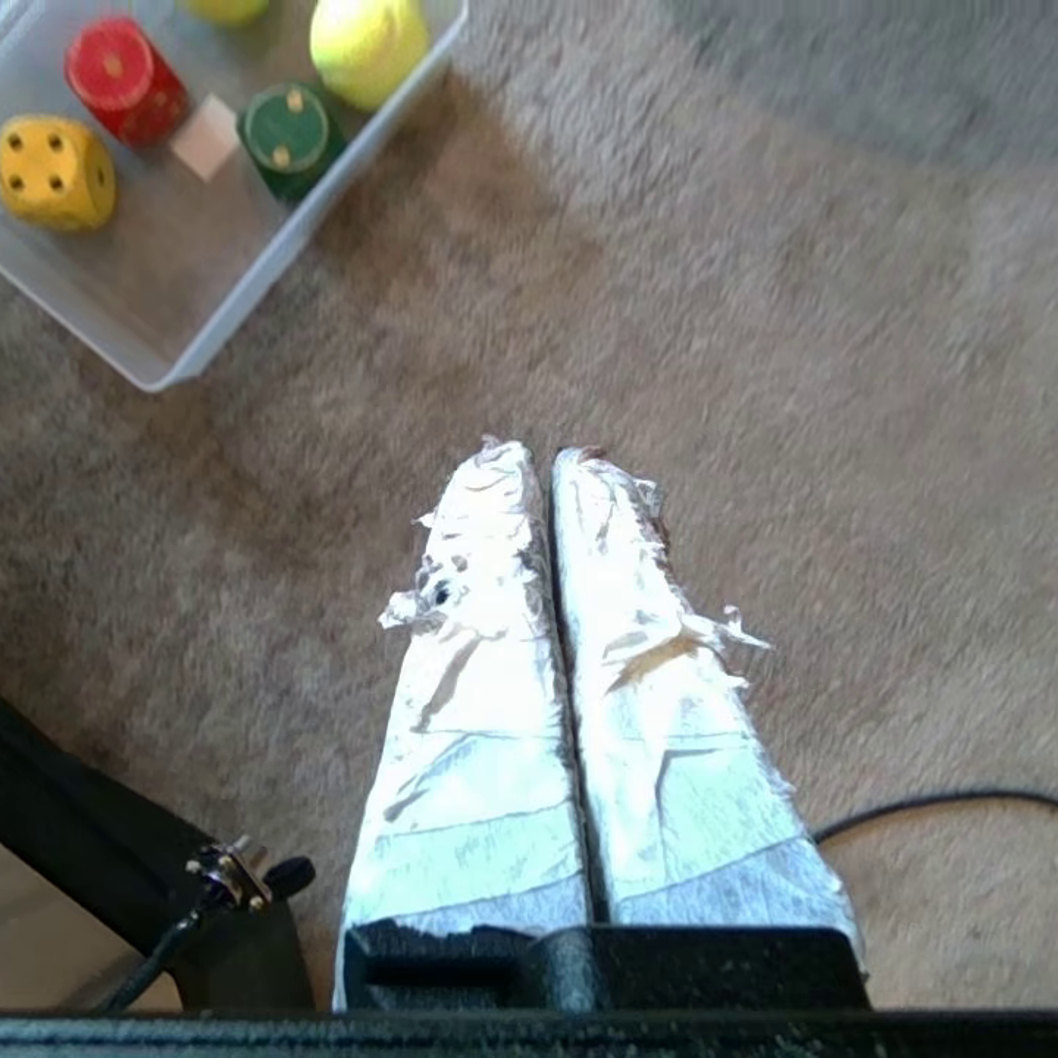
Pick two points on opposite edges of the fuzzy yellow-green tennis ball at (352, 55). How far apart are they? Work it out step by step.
True span ≈ 6.2 cm
Edges: (312, 55), (425, 55)
Span in pixels = 425 − 312 = 113 px
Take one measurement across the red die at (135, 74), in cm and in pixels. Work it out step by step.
True span ≈ 4.8 cm
Edges: (89, 109), (160, 56)
Span in pixels = √((160 − 89)² + (109 − 56)²) = 89 px
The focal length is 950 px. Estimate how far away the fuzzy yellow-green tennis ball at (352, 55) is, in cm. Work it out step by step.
Depth = focal length × true span ÷ span in pixels = 950 × 6.2 ÷ 113 = 52.1 cm
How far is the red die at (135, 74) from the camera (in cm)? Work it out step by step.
Depth = focal length × true span ÷ span in pixels = 950 × 4.8 ÷ 89 = 51.2 cm
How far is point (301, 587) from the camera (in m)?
0.592
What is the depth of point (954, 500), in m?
0.586
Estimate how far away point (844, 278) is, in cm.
57.4
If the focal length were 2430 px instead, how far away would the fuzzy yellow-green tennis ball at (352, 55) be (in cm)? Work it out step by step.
Depth = focal length × true span ÷ span in pixels = 2430 × 6.2 ÷ 113 = 133.3 cm
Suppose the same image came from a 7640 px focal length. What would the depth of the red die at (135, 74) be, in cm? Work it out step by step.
Depth = focal length × true span ÷ span in pixels = 7640 × 4.8 ÷ 89 = 412.0 cm
